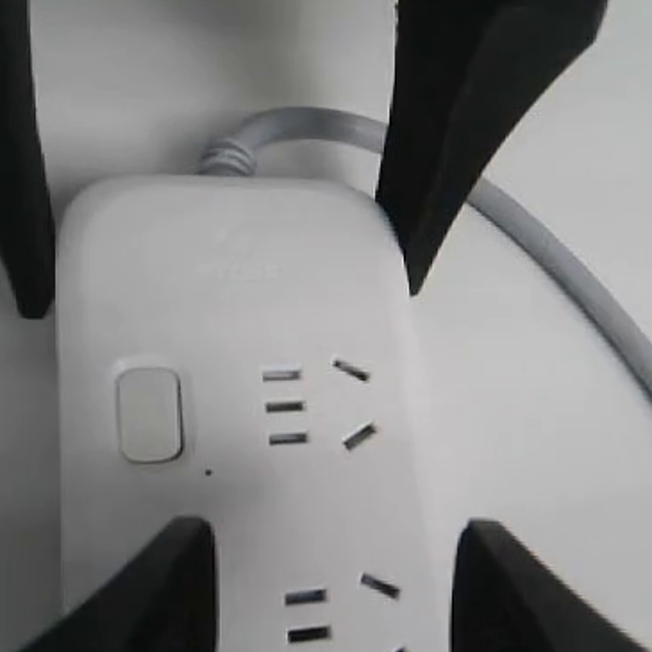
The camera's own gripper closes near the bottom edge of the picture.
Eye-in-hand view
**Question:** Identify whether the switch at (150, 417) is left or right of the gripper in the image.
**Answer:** Left.

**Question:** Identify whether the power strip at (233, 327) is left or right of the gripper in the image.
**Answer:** Left.

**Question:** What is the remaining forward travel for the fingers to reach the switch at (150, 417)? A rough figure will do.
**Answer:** Approximately 5 cm.

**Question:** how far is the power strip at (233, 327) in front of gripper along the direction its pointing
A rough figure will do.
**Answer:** Approximately 6 cm.

